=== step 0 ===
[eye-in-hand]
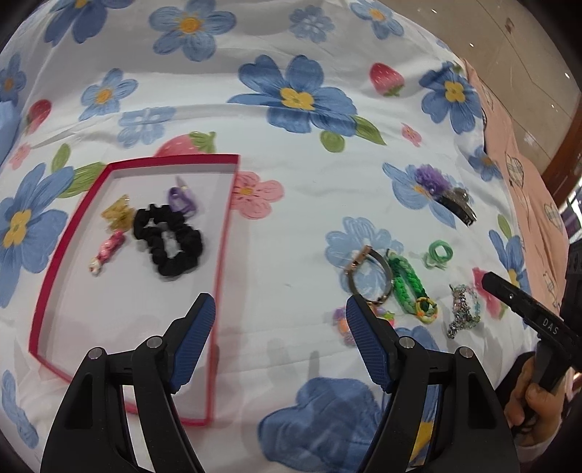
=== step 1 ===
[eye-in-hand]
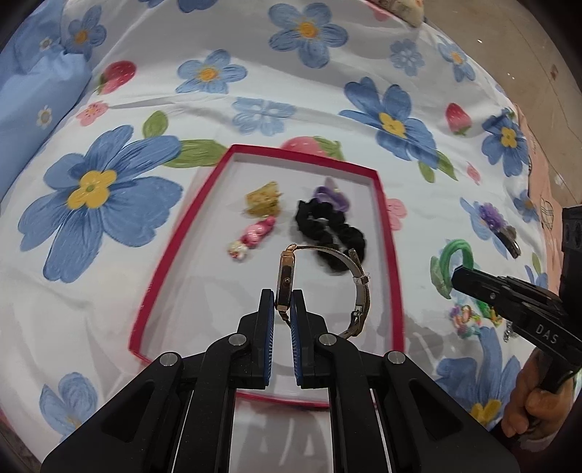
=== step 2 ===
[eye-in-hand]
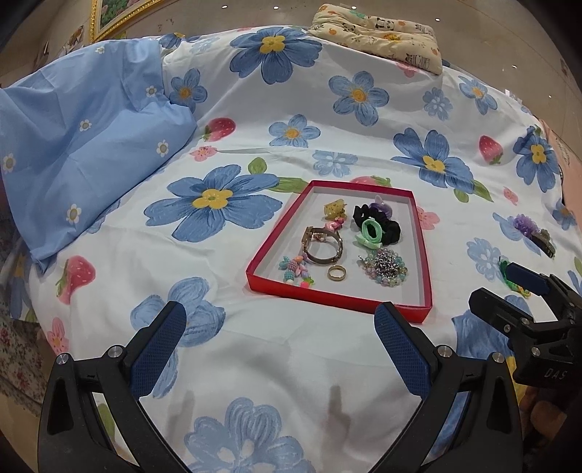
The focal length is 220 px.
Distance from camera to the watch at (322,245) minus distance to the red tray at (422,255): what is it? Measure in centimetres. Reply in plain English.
The watch at (322,245) is farther from the camera than the red tray at (422,255) by 7.0 cm.

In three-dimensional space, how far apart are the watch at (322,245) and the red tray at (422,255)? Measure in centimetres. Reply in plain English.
Taking depth into account, the watch at (322,245) and the red tray at (422,255) are 14.5 cm apart.

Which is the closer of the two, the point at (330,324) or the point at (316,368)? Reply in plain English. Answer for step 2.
Depth-wise, of the point at (330,324) and the point at (316,368), the nearer is the point at (316,368).

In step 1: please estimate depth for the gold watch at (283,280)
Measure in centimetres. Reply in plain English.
From the lens, the gold watch at (283,280) is about 12.1 cm away.

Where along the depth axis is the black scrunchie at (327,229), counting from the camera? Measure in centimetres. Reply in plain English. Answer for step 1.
Looking through the camera, the black scrunchie at (327,229) is about 24.0 cm away.

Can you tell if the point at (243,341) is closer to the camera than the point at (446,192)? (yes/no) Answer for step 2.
Yes

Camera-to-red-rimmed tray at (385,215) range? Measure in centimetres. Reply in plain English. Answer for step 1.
The estimated depth of the red-rimmed tray at (385,215) from the camera is 23.9 cm.

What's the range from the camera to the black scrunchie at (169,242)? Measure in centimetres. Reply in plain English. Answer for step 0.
The distance between the lens and the black scrunchie at (169,242) is 21.2 cm.

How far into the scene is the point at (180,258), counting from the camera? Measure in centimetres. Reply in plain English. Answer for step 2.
The range from the camera to the point at (180,258) is 29.5 cm.

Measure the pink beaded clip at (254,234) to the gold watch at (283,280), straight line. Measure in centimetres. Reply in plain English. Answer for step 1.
A straight line from the pink beaded clip at (254,234) to the gold watch at (283,280) would be 10.8 cm long.

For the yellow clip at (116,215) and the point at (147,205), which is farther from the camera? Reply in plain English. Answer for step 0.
Out of the yellow clip at (116,215) and the point at (147,205), the one further from the camera is the point at (147,205).

